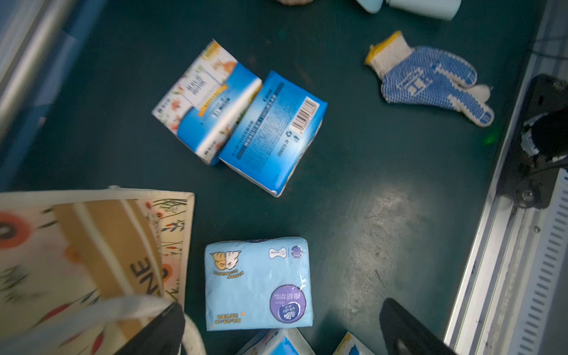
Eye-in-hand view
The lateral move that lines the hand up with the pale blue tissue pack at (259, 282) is 2.8 cm to the left.
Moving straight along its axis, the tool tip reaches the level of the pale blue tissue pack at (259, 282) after 11.2 cm.
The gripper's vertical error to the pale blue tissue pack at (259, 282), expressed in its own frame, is 12.7 cm down.
